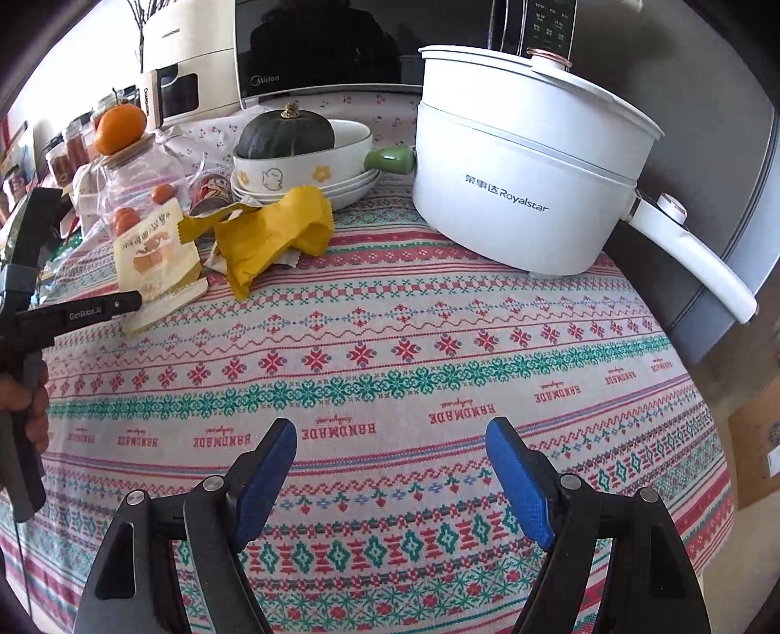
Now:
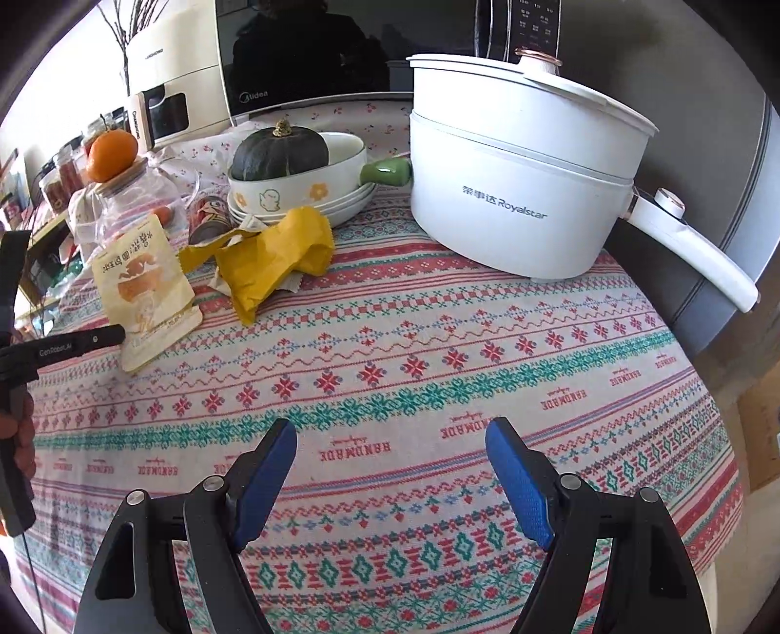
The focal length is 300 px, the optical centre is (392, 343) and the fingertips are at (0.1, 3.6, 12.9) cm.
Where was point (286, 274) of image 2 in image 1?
[282, 249]
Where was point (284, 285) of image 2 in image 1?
[281, 259]
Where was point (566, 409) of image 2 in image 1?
[559, 403]
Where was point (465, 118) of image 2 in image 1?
[473, 108]
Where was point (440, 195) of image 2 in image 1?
[442, 184]
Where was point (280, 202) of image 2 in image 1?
[282, 181]
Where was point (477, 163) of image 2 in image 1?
[481, 153]
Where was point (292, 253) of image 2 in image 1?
[291, 230]
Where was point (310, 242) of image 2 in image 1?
[309, 220]
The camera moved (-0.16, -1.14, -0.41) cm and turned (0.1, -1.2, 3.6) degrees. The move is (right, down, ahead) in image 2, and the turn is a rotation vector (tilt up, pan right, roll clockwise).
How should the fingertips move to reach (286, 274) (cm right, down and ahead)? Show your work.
In image 1: (282, 249)
Lens distortion: too large to triangulate
Depth ≈ 20.6 cm
Right of the camera ≈ -7.8 cm
Down from the camera ≈ -5.0 cm
Offset = (right, down, depth) - fingertips = (-7.8, -5.0, 20.6) - (0.1, 3.6, 12.9) = (-7.9, -8.6, 7.7) cm
Would closing now pinch that exact spot? no
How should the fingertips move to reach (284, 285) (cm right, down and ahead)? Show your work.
In image 1: (281, 259)
Lens distortion: too large to triangulate
Depth ≈ 22.6 cm
Right of the camera ≈ -8.6 cm
Down from the camera ≈ -4.6 cm
Offset = (right, down, depth) - fingertips = (-8.6, -4.6, 22.6) - (0.1, 3.6, 12.9) = (-8.7, -8.2, 9.7) cm
Would closing now pinch that exact spot? no
